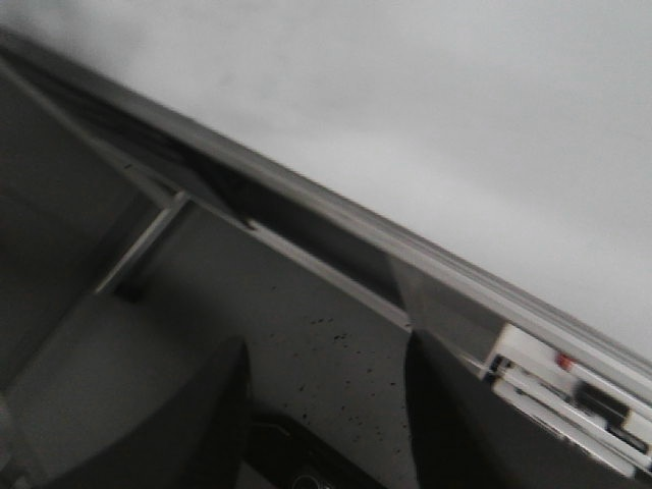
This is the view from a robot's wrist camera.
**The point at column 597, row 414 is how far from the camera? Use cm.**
35.4 cm

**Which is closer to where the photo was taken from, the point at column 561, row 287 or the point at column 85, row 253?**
The point at column 561, row 287

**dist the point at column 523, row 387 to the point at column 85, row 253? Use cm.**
115.1 cm

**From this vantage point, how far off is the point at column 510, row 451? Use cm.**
6.8 cm

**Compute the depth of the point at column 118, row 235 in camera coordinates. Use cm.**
128.8 cm

